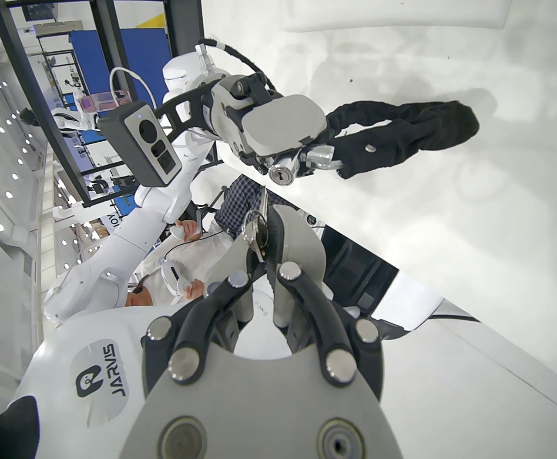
Given the spot at pixel 172,157 and the keyhole at 280,174, return the one farther from the camera.
the spot at pixel 172,157

Does the spot at pixel 159,148 lie beyond 0.28 m of the camera? Write 1 for yes and 0 for no.
0

From where this photo was taken, how far away is the spot at pixel 123,211?
3.923 m

Give me the depth of the spot at pixel 304,42.
0.353 m

In three-dimensional space, how far apart are the spot at pixel 129,94 and the keyhole at 280,174?
1.074 m

